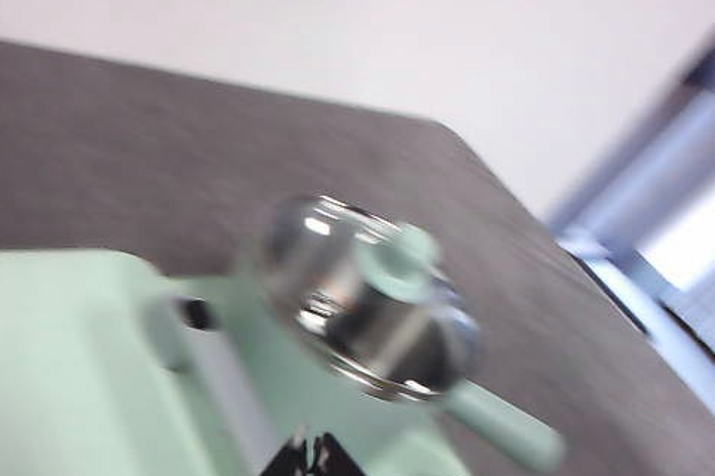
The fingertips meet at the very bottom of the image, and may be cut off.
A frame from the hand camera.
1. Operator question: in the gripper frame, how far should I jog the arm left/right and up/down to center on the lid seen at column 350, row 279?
You'd move 22 millimetres to the right and 56 millimetres down.
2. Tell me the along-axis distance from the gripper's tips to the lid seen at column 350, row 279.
Still 261 millimetres.
